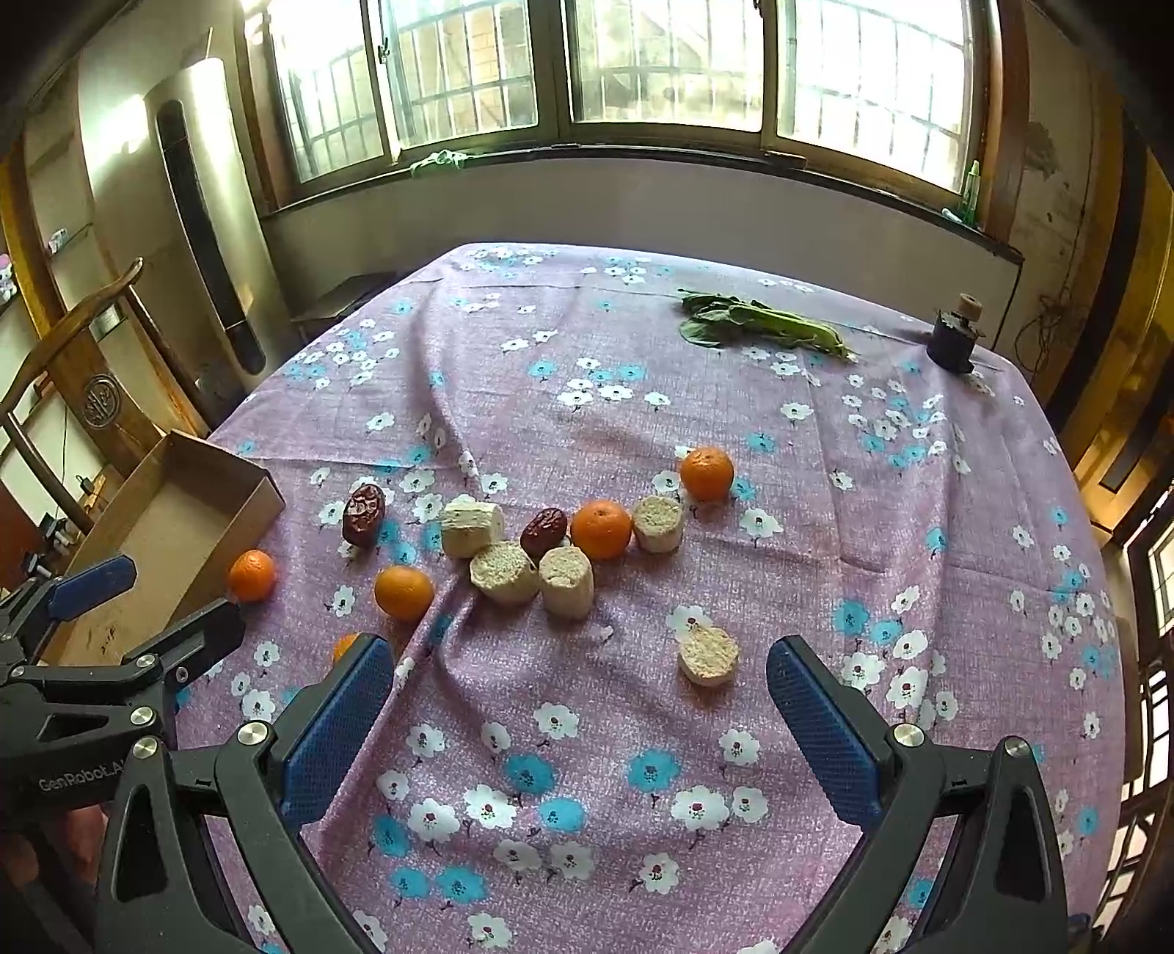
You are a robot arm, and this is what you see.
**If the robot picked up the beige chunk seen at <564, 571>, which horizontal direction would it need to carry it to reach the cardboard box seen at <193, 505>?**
Left.

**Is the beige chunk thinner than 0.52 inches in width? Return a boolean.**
False

